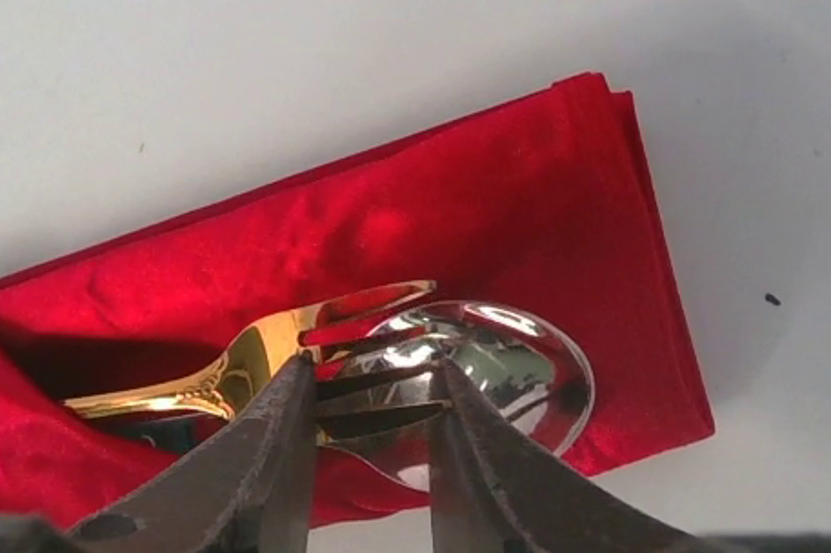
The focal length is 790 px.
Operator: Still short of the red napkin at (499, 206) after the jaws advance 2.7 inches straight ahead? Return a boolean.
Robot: false
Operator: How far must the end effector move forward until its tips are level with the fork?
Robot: approx. 0.3 inches
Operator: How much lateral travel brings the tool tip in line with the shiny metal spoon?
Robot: 1.1 inches right
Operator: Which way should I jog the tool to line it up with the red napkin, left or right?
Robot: right
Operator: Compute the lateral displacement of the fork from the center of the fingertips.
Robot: 1.3 inches left
